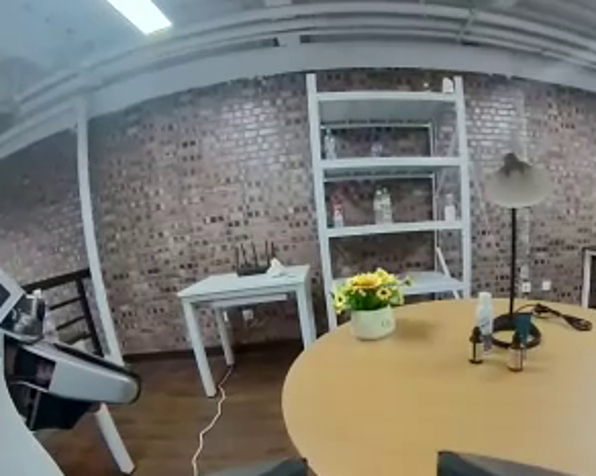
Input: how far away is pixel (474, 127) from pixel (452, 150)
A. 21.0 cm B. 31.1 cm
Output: B. 31.1 cm
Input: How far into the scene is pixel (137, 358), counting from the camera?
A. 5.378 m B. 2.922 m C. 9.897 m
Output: B. 2.922 m
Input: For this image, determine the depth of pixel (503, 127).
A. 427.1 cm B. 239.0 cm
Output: B. 239.0 cm
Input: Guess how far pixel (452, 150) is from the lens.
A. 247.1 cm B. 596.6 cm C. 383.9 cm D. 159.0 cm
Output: A. 247.1 cm
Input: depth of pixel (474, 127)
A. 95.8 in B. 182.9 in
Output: A. 95.8 in
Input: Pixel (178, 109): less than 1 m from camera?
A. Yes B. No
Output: B. No
